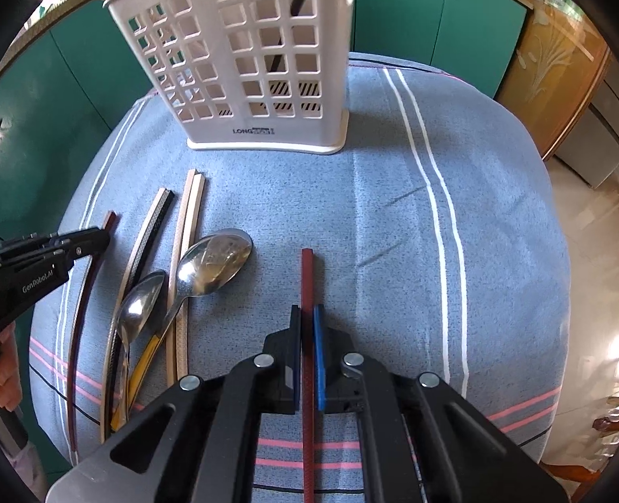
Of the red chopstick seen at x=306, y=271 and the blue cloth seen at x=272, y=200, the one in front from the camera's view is the red chopstick.
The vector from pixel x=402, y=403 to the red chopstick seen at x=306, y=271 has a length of 89 mm.
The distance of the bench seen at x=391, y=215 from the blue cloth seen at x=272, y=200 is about 79 mm.
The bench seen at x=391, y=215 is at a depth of 148 mm.
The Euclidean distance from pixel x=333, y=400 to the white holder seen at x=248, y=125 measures 172 mm.
